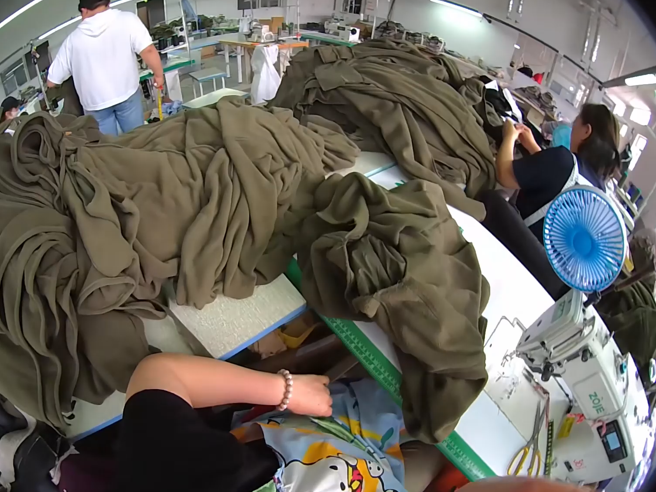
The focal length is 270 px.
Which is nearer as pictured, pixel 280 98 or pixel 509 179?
pixel 509 179

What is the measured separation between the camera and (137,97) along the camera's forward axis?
3.939ft

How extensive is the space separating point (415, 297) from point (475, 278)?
0.21m

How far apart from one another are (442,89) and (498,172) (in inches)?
13.56

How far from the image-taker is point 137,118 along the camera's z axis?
49.59 inches

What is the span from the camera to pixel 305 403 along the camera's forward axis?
0.36 metres

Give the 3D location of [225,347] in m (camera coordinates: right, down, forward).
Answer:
(-0.159, 0.159, 0.379)

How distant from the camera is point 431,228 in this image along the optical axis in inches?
19.70

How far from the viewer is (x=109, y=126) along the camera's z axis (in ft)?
3.83

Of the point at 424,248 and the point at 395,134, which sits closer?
the point at 424,248

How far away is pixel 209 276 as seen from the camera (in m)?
0.39

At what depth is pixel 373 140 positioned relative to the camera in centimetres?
77.1

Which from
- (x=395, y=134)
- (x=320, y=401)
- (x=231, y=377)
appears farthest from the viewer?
(x=395, y=134)

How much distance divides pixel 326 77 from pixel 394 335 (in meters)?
0.76

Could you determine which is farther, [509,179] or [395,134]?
[509,179]

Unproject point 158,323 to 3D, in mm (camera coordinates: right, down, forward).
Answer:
(-285, 133, 380)

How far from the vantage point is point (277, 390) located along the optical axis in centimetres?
34.5

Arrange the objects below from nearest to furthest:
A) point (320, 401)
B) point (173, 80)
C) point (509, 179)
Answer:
1. point (320, 401)
2. point (509, 179)
3. point (173, 80)

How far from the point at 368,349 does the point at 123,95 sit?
5.670ft

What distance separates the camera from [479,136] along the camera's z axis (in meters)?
0.74

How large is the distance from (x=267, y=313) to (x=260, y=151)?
0.30 metres

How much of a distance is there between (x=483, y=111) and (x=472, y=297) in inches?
41.38

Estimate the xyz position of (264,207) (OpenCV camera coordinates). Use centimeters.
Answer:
(-10.6, -6.6, 44.2)
